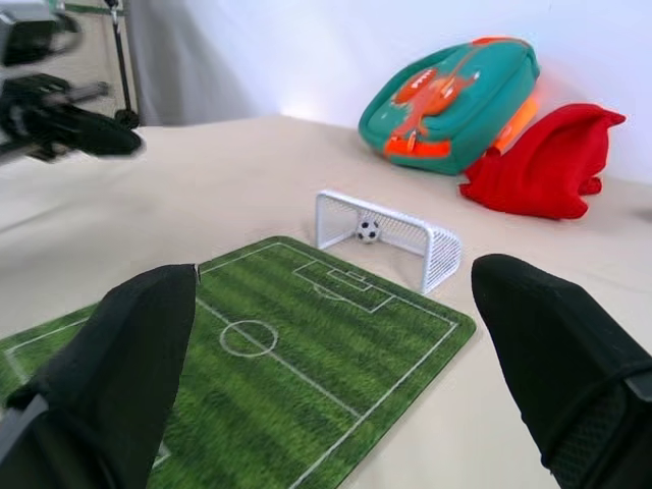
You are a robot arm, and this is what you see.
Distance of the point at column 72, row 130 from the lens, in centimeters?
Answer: 32 cm
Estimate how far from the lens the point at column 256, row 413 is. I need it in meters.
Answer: 0.19 m
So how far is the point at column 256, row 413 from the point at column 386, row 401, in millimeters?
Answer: 65 mm
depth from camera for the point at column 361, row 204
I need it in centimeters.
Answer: 32 cm
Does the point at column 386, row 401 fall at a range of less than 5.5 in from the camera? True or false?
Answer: false
